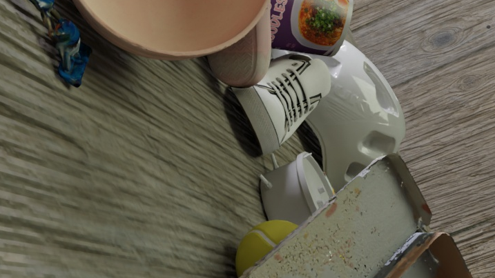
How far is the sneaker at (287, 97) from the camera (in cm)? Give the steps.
Edges: (249, 122), (327, 66)
True size across the line of sight ≈ 11.4 cm
Apparent size = sqrt((327 - 249)^2 + (122 - 66)^2) = 96 px
Focal length ≈ 630 px
Depth = focal length * true size / apparent size = 630 * 11.4 / 96 = 74.8 cm
